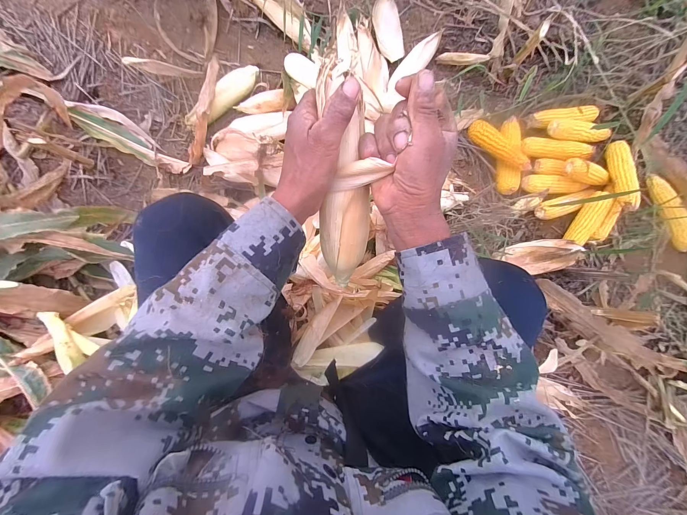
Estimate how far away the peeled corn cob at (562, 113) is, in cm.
82.5
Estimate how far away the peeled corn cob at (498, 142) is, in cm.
78.6
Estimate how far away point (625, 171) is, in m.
0.771
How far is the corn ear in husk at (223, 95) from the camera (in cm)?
80.6
